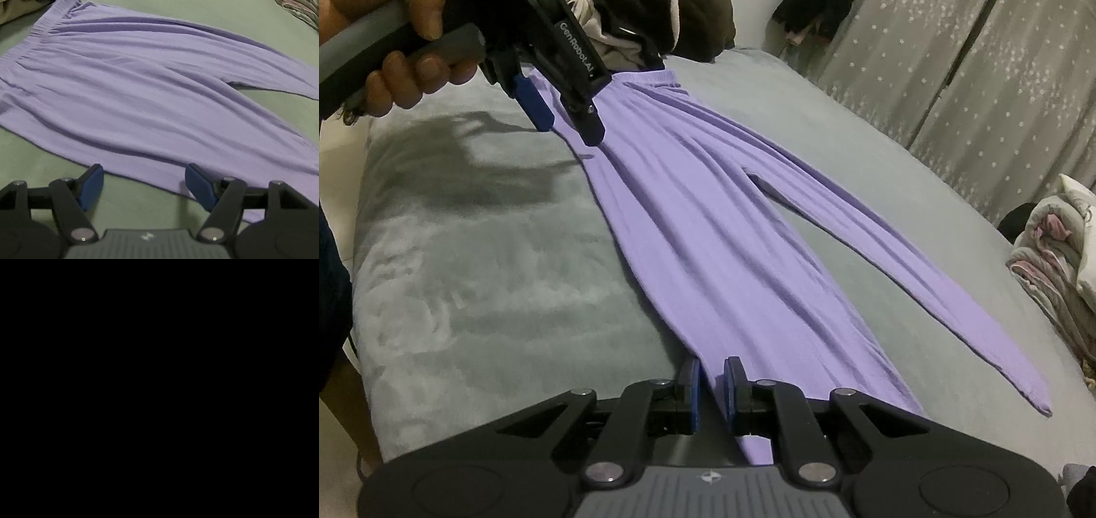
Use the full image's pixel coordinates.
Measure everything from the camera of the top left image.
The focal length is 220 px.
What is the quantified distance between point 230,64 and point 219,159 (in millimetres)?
168

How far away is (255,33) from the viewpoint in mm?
428

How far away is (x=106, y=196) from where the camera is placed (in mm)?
155

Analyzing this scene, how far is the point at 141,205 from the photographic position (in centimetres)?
15.9

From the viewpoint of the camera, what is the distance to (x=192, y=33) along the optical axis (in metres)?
0.327

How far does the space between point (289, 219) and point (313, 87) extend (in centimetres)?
43.4

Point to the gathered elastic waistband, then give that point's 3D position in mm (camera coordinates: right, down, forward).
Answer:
(54, 16), at (-141, -151, 244)

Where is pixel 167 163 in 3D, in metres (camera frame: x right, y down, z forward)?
(0.007, 0.029, 0.185)

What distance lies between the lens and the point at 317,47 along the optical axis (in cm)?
58.5

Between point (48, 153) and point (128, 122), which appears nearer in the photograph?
point (48, 153)

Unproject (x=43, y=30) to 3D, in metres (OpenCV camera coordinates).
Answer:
(-0.145, -0.123, 0.229)

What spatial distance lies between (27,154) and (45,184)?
0.031m

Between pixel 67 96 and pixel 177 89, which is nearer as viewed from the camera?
pixel 67 96

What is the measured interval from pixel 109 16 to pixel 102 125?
7.15 inches

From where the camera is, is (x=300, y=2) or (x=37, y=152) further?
(x=300, y=2)

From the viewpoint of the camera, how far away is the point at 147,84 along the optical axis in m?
0.231

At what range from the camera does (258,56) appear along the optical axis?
35.6 cm

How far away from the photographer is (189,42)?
12.07 inches
